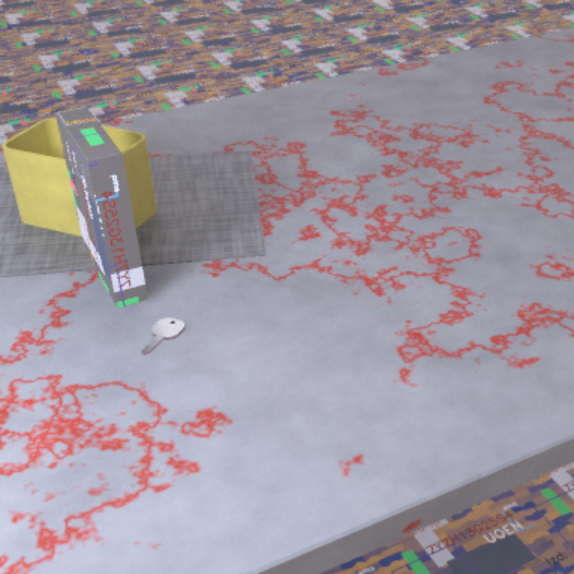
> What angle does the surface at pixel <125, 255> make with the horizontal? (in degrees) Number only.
90
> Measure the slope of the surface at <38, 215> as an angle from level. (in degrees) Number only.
90
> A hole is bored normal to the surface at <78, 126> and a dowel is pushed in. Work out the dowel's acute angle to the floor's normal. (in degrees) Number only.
0
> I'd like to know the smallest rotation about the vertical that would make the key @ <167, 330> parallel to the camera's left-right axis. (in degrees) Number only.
63
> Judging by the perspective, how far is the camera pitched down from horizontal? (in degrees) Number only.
33
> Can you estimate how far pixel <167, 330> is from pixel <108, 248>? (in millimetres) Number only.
78
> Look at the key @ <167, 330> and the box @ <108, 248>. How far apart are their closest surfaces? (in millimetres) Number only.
33
